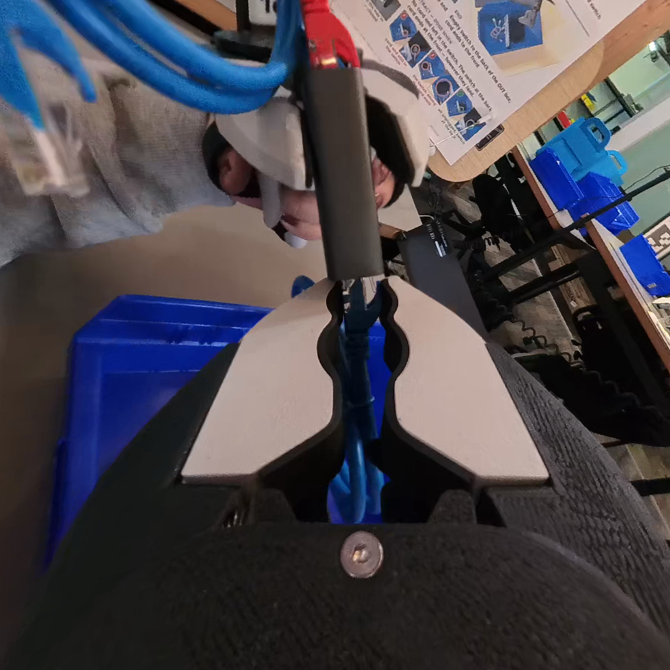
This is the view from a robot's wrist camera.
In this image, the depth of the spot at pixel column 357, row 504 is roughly 12.5 centimeters.
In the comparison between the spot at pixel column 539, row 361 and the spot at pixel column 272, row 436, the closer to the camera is the spot at pixel column 272, row 436.
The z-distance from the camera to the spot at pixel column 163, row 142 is 21.5 centimeters.
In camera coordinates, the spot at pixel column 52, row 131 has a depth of 7.8 centimeters.
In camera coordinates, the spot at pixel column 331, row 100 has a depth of 9.4 centimeters.
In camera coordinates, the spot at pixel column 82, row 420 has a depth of 22.9 centimeters.
